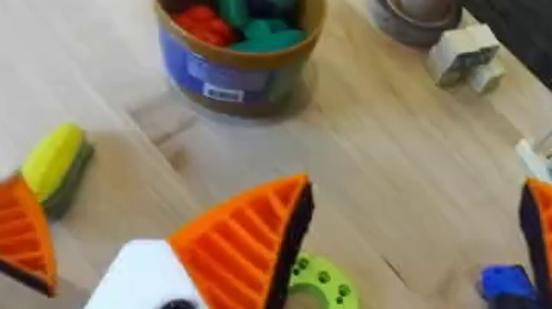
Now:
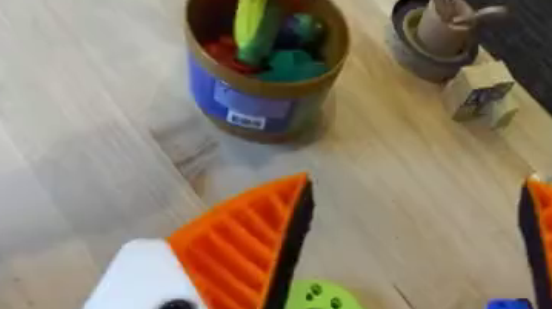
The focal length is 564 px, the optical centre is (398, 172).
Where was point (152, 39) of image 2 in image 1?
[124, 13]
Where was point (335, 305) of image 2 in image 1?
[323, 278]
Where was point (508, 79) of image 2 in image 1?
[493, 42]
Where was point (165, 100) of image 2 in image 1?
[140, 75]
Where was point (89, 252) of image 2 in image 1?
[68, 235]
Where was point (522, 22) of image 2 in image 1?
out of view
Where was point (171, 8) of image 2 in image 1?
out of view
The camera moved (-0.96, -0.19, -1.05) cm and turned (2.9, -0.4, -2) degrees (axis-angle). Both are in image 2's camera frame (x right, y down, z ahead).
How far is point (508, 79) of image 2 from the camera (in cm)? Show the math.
Match in image 1: (493, 42)
Lens distortion: small
Corrected for the turn = (493, 42) rotated by (-2.9, 0.4, 2) degrees = (500, 75)
Parallax in x = 500 - 508 = -8 px, too small to triangulate
Depth: about 61.5 cm
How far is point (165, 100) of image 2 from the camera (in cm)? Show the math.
Match in image 1: (140, 75)
Lens distortion: small
Corrected for the turn = (140, 75) rotated by (-2.9, 0.4, 2) degrees = (150, 96)
Parallax in x = 150 - 165 = -15 px
Pixels from centre = 150 - 398 = -248 px
Depth = (focal length * move right - pixels from centre * move ahead) / parallax = (564 * (-0.96) - (-248) * (-1.05)) / (-15) = (-541.44 - 260.4) / (-15) = -801.84 / (-15) = 53.5 cm
